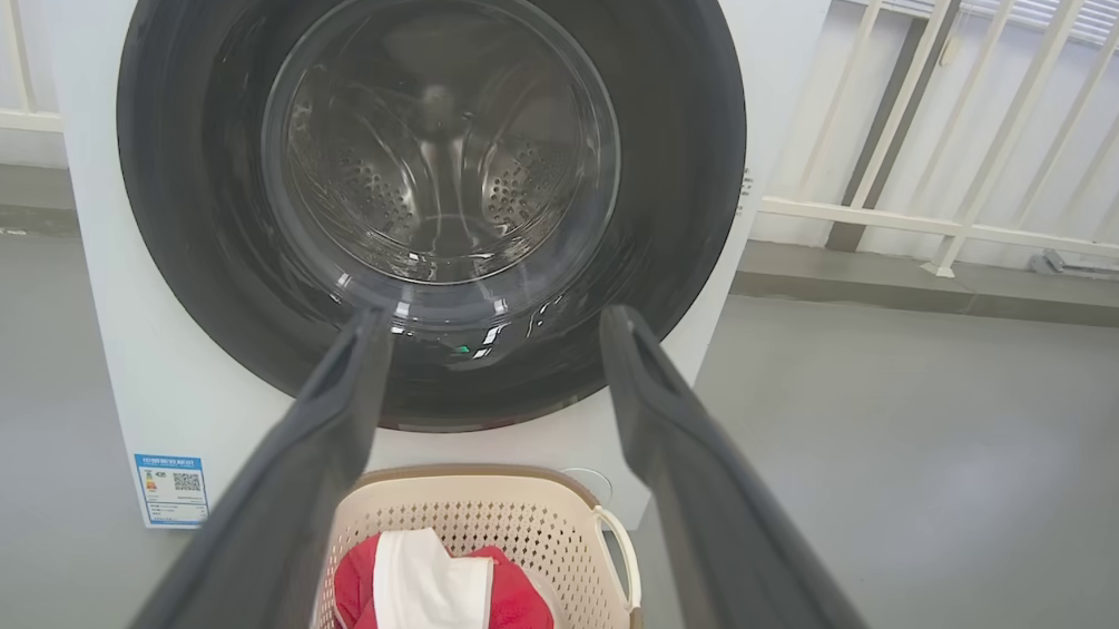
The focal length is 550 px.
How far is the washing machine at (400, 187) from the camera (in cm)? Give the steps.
True size ≈ 61.1 cm
Endpoints: (75, 187), (759, 187)
Apparent size = 759 - 75 = 684 px
Depth = focal length × true size / apparent size = 550 × 61.1 / 684 = 49.1 cm
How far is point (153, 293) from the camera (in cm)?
49.6
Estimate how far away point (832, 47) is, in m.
1.46
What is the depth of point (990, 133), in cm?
162.0
